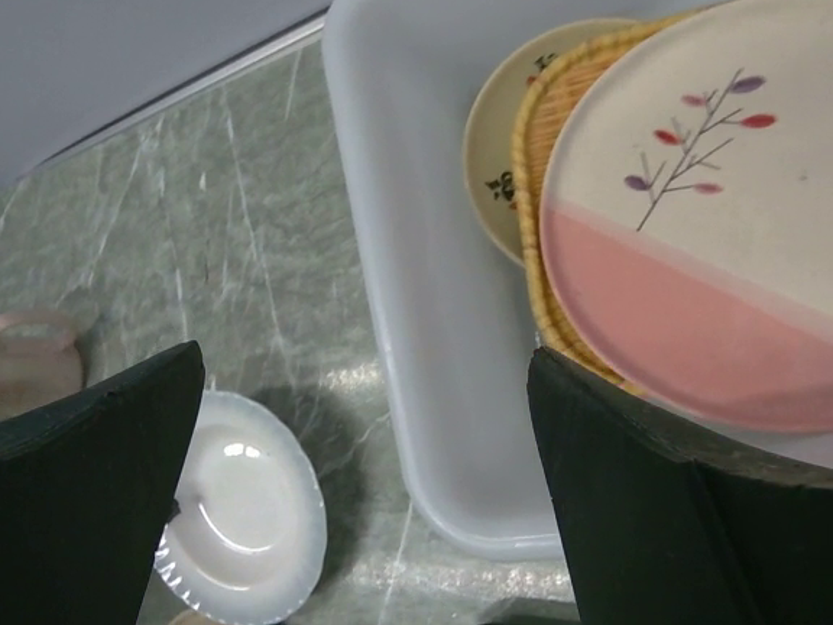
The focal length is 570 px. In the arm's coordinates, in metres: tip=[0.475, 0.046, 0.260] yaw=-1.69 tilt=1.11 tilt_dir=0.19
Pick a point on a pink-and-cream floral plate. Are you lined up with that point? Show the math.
Pink-and-cream floral plate: at (686, 204)
Spot straight below the gripper: (576, 366)
Offset right in the image ≈ 0.070 m
Offset up in the image ≈ 0.081 m
Image right, in the arm's axes = (cos(yaw), sin(yaw)) = (cos(-1.69), sin(-1.69)) = (-0.119, -0.993)
Image up, in the arm's axes = (-sin(yaw), cos(yaw)) = (0.993, -0.119)
Move = offset right × image right + offset up × image up = 0.070 × (-0.119, -0.993) + 0.081 × (0.993, -0.119) = (0.072, -0.079) m
Goal = tip + move = (0.475, 0.046) + (0.072, -0.079) = (0.547, -0.033) m
Distance to move = √(0.072² + (-0.079)²) = 0.107 m
Lined up (within 0.02 m)? 0.107 ≥ 0.02, so no
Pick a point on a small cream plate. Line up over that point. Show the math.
Small cream plate: at (488, 159)
Spot straight below the gripper: (576, 366)
Offset right in the image ≈ -0.033 m
Offset up in the image ≈ 0.123 m
Image right, in the arm's axes = (cos(yaw), sin(yaw)) = (cos(-1.69), sin(-1.69)) = (-0.119, -0.993)
Image up, in the arm's axes = (-sin(yaw), cos(yaw)) = (0.993, -0.119)
Move = offset right × image right + offset up × image up = -0.033 × (-0.119, -0.993) + 0.123 × (0.993, -0.119) = (0.126, 0.018) m
Goal = tip + move = (0.475, 0.046) + (0.126, 0.018) = (0.601, 0.064) m
Distance to move = √(0.126² + 0.018²) = 0.127 m
Lined up already (within 0.02 m)? 0.127 ≥ 0.02, so no
